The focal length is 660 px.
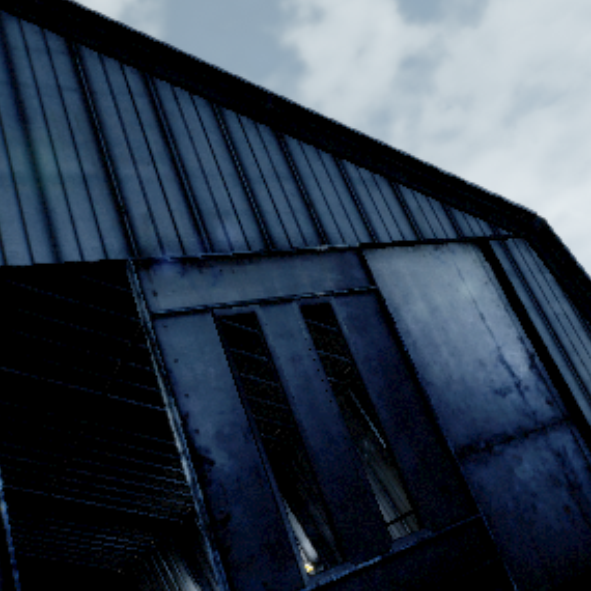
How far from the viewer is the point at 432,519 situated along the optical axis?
34.8ft

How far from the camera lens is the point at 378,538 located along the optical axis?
32.9 feet

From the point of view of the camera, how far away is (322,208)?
13.5 meters

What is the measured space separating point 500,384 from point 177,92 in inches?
344

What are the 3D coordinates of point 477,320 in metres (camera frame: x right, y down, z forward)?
(3.90, 0.52, 13.79)

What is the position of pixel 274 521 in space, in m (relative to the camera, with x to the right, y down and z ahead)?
(-0.25, 3.18, 9.49)

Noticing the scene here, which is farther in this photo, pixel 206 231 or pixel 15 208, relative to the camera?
pixel 206 231

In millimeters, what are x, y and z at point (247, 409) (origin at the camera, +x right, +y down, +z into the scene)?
(-683, 1725, 10214)

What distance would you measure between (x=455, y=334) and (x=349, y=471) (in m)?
4.20

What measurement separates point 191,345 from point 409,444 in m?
4.02

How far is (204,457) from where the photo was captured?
9.54 metres

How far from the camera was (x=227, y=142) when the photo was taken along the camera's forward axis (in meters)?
13.3

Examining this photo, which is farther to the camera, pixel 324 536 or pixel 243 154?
pixel 324 536

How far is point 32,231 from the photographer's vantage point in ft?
34.2

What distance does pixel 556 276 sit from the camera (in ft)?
51.8

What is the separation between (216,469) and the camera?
9.52 m

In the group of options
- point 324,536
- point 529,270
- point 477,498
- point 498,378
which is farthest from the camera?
point 324,536

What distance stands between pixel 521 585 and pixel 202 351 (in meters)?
6.52

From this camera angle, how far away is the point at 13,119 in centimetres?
1134

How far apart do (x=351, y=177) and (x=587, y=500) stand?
26.6 ft

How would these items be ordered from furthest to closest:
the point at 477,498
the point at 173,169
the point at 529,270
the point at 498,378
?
the point at 529,270 → the point at 498,378 → the point at 173,169 → the point at 477,498

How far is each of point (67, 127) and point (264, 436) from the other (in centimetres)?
1865
